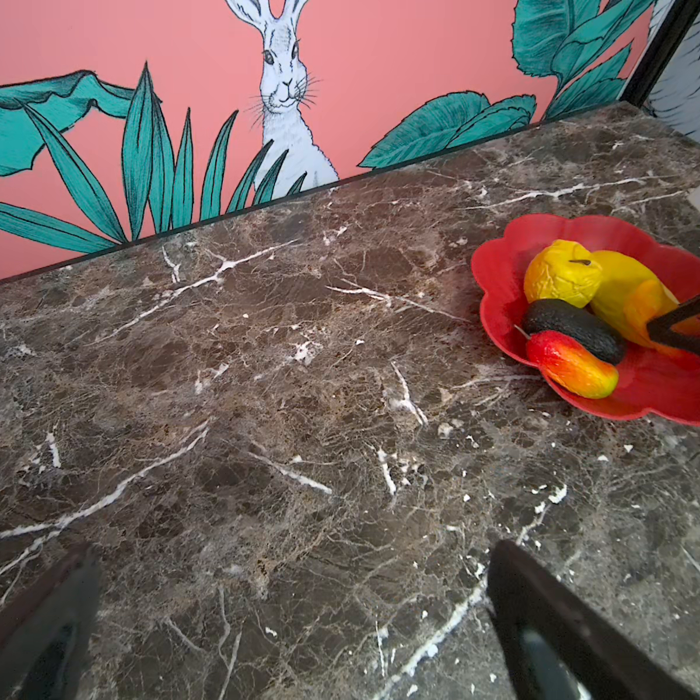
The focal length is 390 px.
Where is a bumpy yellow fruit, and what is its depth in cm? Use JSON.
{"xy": [566, 270], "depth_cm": 39.5}
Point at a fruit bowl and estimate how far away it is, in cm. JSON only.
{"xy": [694, 397], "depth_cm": 34.4}
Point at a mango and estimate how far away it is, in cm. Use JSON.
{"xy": [562, 358], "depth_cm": 35.4}
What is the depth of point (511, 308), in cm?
42.6
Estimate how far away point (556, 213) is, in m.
0.555
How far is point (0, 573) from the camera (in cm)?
33.4
